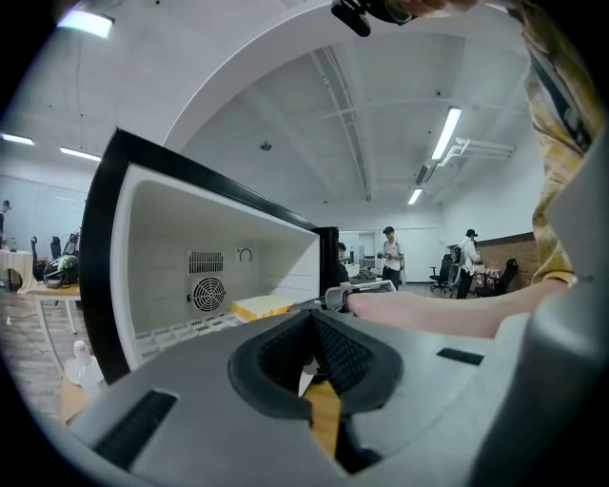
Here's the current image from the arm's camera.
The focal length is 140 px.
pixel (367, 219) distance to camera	4.71 meters
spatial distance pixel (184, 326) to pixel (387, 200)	5.61 meters
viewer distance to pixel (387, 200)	4.56 meters
